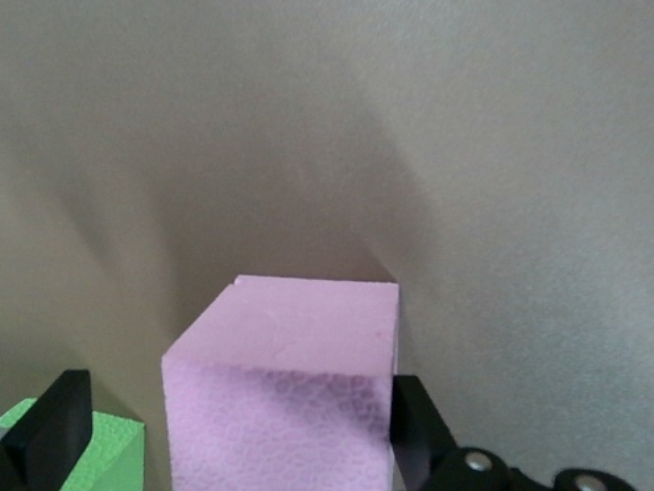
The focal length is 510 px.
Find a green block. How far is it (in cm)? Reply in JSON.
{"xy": [104, 485], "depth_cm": 19.6}
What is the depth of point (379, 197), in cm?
17.7
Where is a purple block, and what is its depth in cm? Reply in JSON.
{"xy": [277, 379], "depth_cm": 12.9}
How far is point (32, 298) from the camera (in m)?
0.223
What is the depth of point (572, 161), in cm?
16.0
